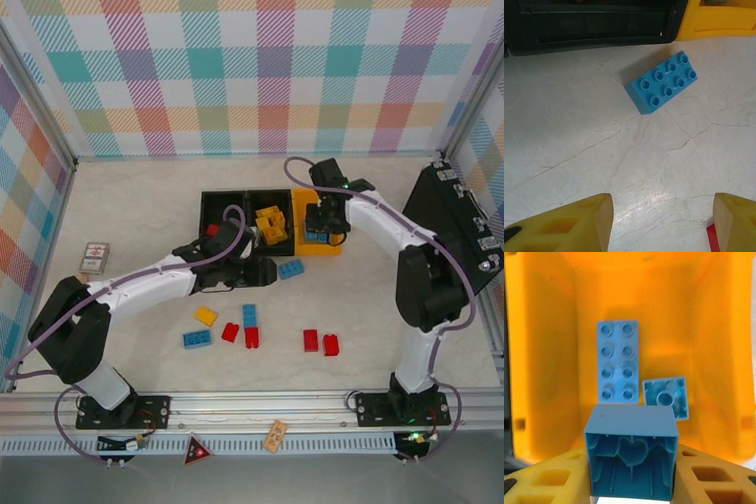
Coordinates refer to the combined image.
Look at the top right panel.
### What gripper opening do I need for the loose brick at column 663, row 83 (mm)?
31 mm.

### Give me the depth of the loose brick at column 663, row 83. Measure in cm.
18.5 cm.

